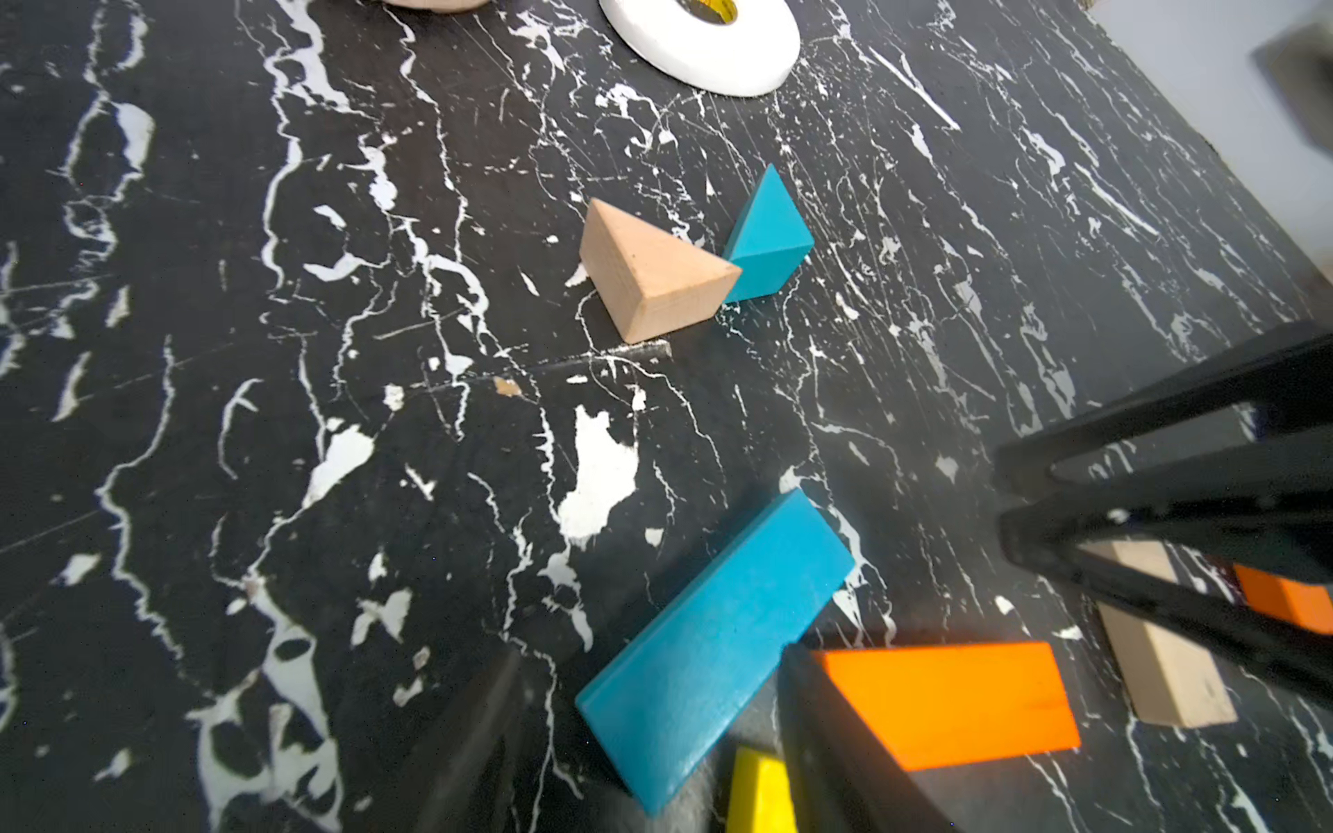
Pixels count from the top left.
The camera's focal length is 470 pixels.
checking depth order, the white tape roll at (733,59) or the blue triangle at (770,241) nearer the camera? the blue triangle
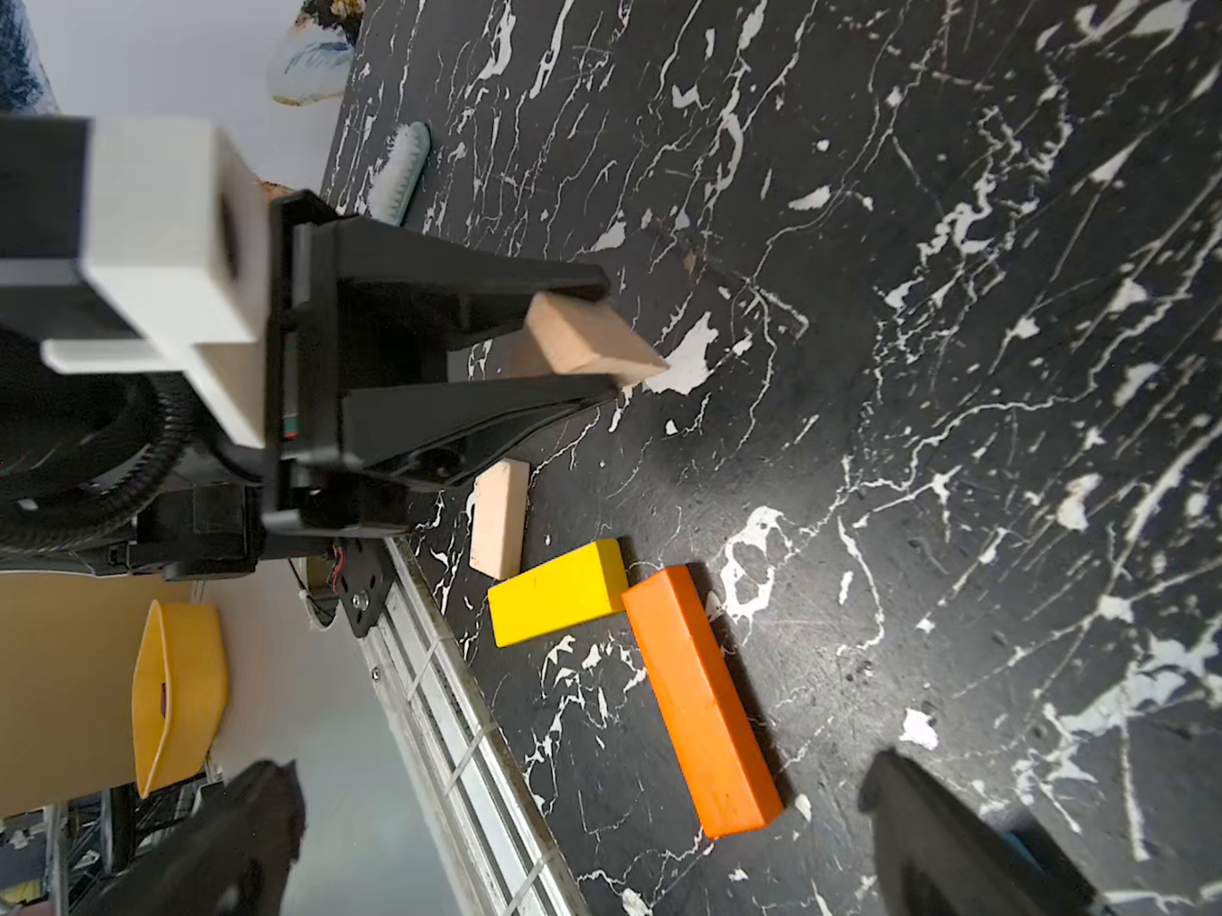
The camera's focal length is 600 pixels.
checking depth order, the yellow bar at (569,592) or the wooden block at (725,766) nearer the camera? the wooden block
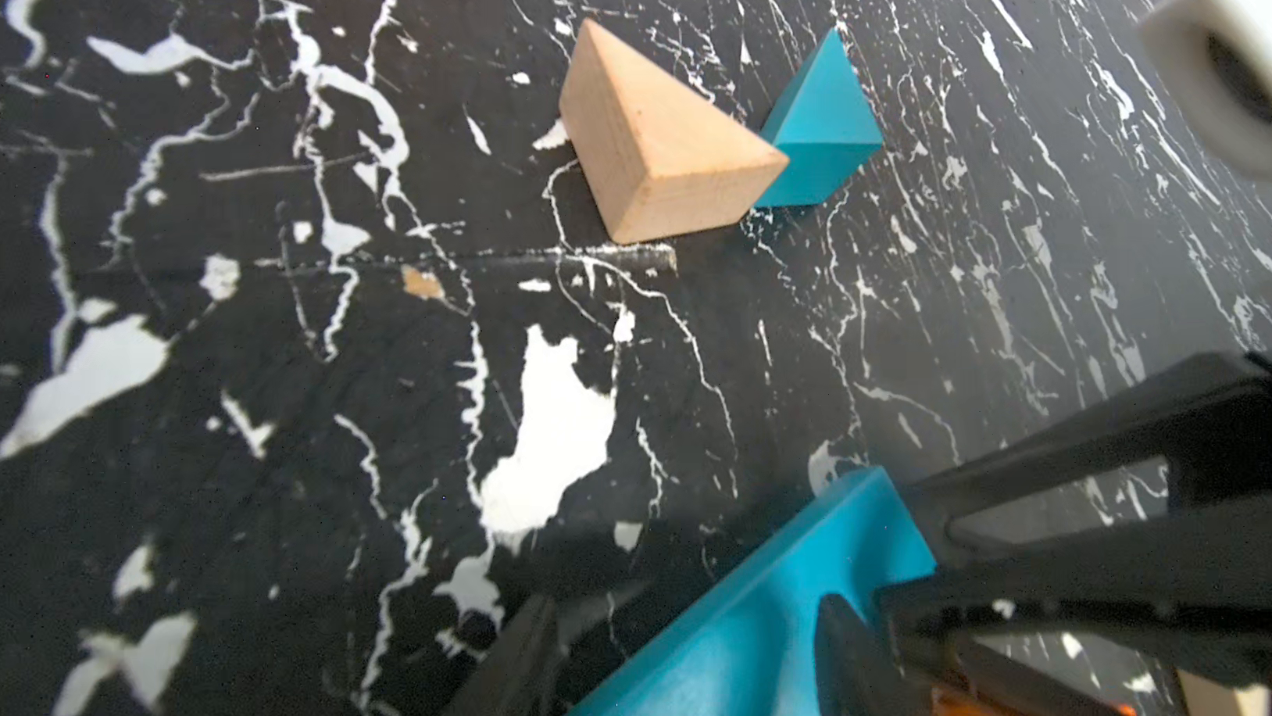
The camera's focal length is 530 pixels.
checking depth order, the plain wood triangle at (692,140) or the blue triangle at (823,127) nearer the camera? the plain wood triangle
